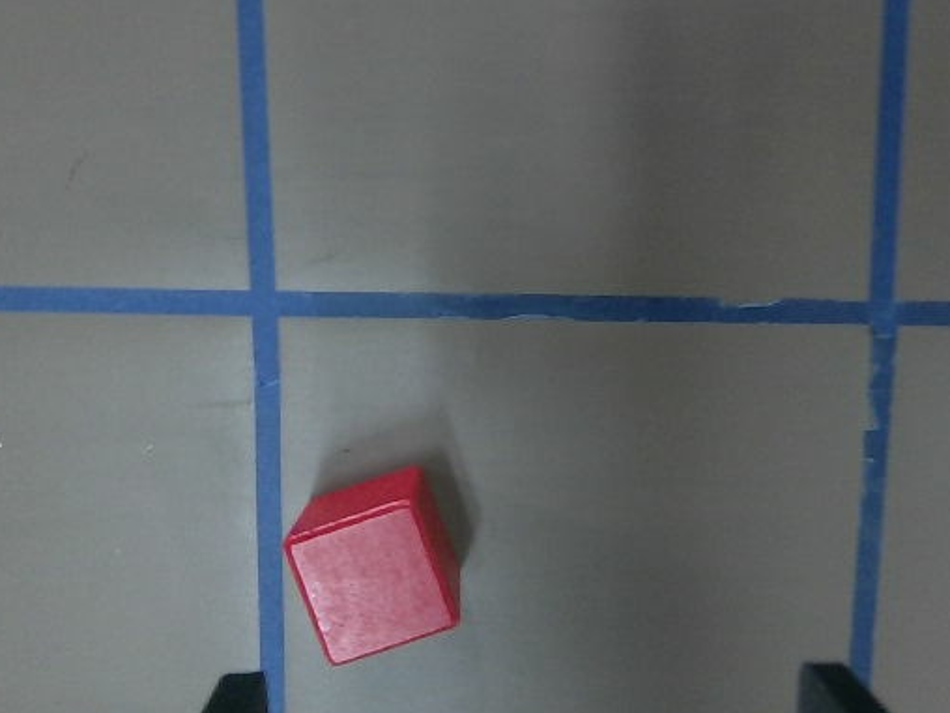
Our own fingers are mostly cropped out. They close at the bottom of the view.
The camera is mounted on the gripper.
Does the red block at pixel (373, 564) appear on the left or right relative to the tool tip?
left
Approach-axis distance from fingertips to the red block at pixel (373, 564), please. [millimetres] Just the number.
137
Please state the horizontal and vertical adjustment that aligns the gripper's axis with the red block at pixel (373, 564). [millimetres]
left by 43 / down by 23
